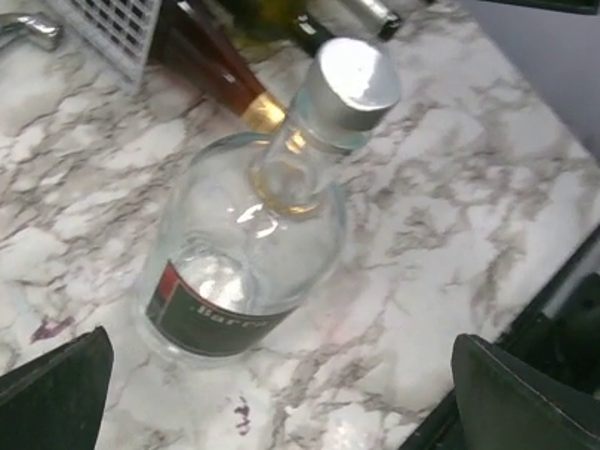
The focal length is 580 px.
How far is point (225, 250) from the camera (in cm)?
27.1
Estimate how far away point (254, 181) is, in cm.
26.1
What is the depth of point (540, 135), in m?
0.645
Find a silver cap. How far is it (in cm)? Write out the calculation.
Pixel: (353, 85)
Opposite edges: (308, 69), (399, 100)
Apparent size = √((399 - 308)² + (100 - 69)²) = 96 px
Physical size ≈ 3.4 cm
Depth = focal length × physical size / apparent size = 580 × 3.4 / 96 = 20.5 cm
